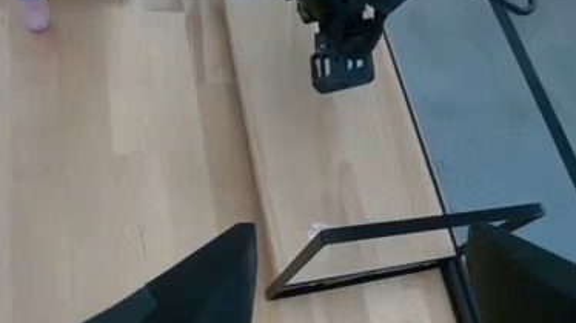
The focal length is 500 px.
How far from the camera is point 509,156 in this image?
174.5cm

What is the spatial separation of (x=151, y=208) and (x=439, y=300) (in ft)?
1.065

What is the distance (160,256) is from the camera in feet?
1.600

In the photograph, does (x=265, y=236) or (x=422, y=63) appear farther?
(x=422, y=63)

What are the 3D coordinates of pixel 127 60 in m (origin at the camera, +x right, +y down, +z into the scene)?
(-0.182, -0.114, 0.571)

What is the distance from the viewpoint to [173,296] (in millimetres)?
73

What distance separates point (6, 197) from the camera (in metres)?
0.475

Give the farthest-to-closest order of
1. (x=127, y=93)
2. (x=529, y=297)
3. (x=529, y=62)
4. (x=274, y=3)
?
1. (x=529, y=62)
2. (x=274, y=3)
3. (x=127, y=93)
4. (x=529, y=297)

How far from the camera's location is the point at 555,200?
1717 millimetres

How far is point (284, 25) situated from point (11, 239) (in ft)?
1.202

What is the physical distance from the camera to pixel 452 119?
1750mm

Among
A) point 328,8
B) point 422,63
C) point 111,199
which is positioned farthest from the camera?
point 422,63

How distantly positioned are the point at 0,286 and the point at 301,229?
0.890 ft

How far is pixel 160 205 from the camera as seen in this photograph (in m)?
0.509

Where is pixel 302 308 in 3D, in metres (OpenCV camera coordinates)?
(0.015, 0.148, 0.501)

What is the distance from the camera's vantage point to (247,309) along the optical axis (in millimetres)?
101

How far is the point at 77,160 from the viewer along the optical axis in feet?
1.664

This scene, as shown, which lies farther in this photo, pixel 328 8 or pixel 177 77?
pixel 177 77

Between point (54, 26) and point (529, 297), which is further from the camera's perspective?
point (54, 26)

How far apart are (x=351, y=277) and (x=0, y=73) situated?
42.0 cm

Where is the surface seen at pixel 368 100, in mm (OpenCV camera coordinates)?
(95, -71, 579)

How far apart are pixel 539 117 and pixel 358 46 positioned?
169.3cm

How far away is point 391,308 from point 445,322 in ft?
0.211
